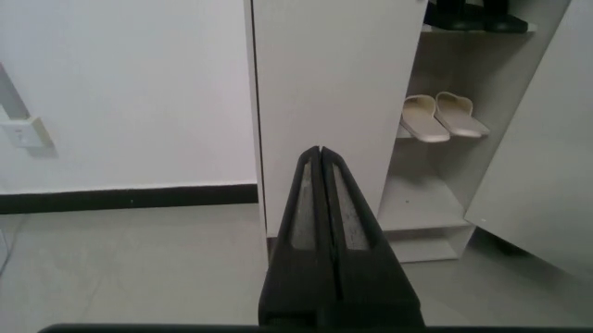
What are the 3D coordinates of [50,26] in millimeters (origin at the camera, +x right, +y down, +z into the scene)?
(-450, -267, 558)

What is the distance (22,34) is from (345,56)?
599 mm

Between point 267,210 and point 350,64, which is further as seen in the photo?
point 267,210

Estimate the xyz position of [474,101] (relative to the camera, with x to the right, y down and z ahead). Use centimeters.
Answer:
(35.7, -14.1, 60.9)

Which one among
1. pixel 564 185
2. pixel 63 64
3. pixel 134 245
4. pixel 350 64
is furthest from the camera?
pixel 134 245

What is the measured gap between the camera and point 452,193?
2.307 feet

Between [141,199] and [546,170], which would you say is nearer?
[546,170]

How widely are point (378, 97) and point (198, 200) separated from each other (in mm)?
554

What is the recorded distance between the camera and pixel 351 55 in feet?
1.300

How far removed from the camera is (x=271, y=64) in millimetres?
388

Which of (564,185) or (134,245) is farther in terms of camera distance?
(134,245)

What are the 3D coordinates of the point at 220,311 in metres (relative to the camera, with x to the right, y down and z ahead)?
(-0.153, 0.284, 0.620)

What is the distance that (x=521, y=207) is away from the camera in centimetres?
54.9

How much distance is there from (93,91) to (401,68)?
0.604 meters

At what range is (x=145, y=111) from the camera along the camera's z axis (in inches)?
26.18

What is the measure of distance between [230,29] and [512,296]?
31.77 inches

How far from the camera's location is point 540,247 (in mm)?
558

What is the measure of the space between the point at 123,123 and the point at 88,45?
0.165 metres

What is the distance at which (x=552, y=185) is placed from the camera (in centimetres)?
50.0

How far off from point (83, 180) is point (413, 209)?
790 mm

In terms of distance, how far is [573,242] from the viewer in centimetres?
51.9

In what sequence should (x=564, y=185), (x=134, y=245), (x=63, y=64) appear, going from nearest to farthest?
(x=564, y=185) < (x=63, y=64) < (x=134, y=245)

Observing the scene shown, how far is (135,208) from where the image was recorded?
80.3 cm
